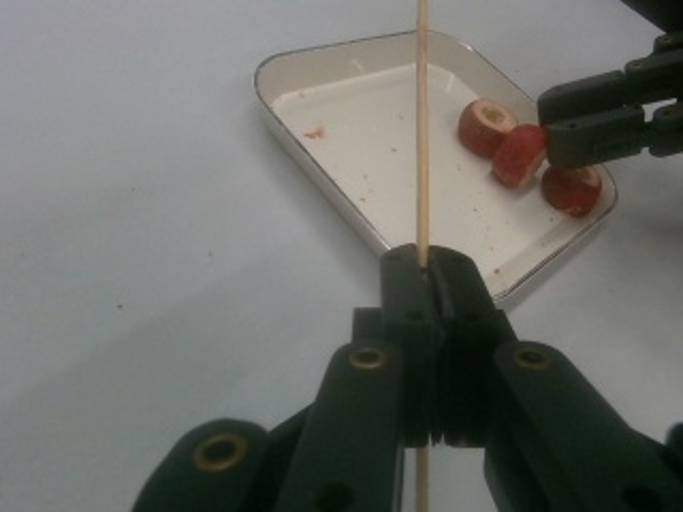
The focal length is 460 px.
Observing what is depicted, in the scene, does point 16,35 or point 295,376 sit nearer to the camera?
point 295,376

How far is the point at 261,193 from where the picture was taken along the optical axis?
0.194m

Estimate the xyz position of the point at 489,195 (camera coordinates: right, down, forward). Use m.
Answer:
(0.074, -0.030, 0.225)

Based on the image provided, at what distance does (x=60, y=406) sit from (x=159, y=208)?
75 mm

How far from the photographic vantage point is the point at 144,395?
139mm

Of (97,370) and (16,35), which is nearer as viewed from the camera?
(97,370)

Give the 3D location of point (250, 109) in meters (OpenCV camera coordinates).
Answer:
(-0.042, -0.068, 0.220)

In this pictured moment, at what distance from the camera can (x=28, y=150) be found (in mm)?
177

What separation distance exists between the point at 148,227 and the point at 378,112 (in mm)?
129

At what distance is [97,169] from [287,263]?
0.079m

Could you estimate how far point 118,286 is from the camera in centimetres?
15.6

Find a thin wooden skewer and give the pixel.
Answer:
(421, 118)

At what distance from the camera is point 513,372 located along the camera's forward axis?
0.064 metres

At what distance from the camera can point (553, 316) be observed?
0.195m

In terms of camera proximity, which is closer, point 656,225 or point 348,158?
point 348,158

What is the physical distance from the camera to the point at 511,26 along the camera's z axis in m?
0.350

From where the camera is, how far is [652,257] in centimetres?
23.6

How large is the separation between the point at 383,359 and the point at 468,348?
0.054 ft
